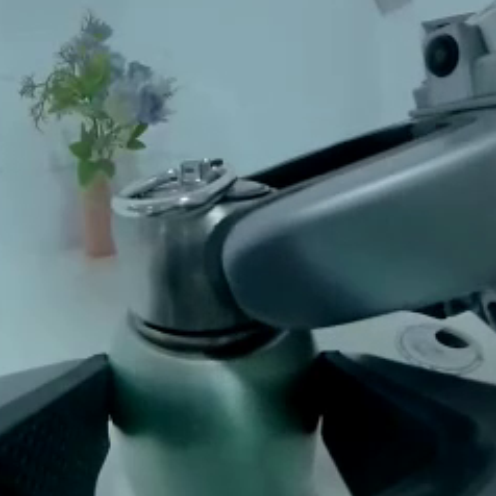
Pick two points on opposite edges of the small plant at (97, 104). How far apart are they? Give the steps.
Physical size ≈ 15.4 cm
Edges: (55, 64), (143, 147)
Size in the image = √((143 − 55)² + (147 − 64)²) = 121 px
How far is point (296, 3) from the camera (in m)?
0.801
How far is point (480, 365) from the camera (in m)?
0.175
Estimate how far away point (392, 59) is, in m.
1.158
